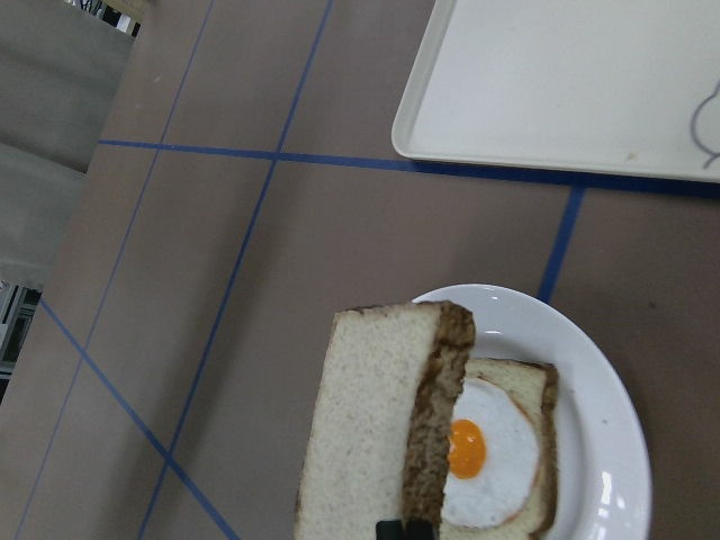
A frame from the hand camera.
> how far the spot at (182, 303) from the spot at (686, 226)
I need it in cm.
60.9 centimeters
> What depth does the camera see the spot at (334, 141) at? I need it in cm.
57.5 centimeters
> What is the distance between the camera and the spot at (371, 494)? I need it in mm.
148 millimeters
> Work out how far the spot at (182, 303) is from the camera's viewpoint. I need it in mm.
721 millimeters
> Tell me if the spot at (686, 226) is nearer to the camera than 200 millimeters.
nope
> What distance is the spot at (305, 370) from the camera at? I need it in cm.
50.5 centimeters
